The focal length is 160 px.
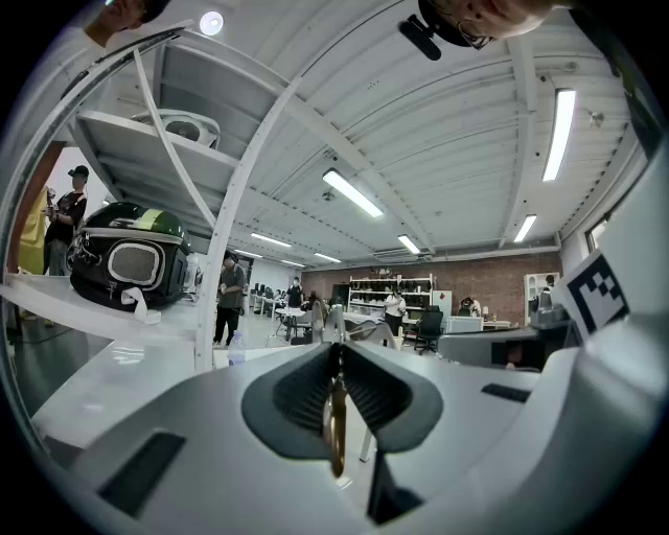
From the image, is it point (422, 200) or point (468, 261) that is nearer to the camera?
point (422, 200)

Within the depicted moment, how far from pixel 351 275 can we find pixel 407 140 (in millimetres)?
4488

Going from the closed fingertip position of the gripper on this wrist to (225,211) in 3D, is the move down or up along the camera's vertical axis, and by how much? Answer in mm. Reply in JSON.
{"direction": "up", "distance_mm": 171}

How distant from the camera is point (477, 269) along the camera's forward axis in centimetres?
365.3

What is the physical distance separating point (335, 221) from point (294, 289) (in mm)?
2182

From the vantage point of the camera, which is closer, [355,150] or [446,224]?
[355,150]

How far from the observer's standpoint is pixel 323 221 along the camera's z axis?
3.519 metres

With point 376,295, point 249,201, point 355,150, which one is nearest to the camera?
point 355,150

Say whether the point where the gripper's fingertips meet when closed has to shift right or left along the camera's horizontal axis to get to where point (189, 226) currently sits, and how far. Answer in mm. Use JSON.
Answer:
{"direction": "left", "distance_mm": 858}

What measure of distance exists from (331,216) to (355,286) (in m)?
2.778

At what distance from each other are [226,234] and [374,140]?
6.173 ft

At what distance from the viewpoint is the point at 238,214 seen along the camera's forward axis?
3.389m

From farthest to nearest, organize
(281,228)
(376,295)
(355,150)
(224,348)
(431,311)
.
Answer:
(376,295) > (281,228) > (431,311) > (224,348) > (355,150)

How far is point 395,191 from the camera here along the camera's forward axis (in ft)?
7.404

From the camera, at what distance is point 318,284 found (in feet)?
18.758

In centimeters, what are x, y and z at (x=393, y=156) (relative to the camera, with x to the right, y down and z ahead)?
(70.6, -133.5, 161.4)

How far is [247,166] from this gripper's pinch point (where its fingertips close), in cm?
41.5

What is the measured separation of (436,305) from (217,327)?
471.2cm

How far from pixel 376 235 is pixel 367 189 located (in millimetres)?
1819

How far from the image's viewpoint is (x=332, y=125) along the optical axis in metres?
1.306

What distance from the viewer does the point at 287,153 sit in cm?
170.7

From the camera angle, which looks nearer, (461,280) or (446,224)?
(446,224)

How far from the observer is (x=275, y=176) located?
2.139m

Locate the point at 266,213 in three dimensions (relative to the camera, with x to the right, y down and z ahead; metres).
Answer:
(-1.541, -1.203, 3.300)

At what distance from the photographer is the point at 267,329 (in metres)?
3.635

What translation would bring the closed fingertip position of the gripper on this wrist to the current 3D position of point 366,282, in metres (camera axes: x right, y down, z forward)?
(1.034, 0.460, 5.033)

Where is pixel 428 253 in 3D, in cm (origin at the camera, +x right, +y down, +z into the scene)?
(273.6, -40.4, 425.6)
